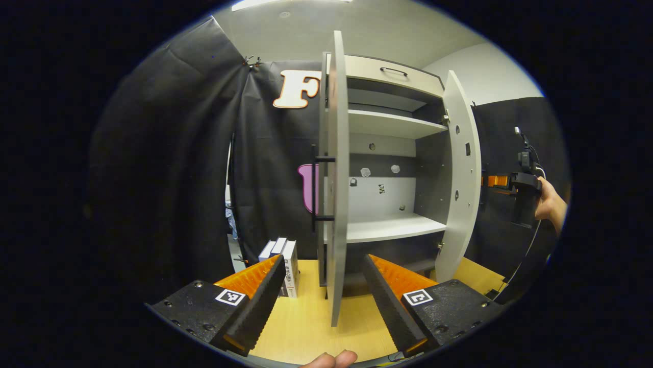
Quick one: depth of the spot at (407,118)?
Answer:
18 in
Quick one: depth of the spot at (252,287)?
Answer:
3 in
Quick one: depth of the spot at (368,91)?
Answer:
21 in
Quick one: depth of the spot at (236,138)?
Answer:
27 in
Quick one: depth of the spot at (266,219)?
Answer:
30 in
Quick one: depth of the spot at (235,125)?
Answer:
26 in
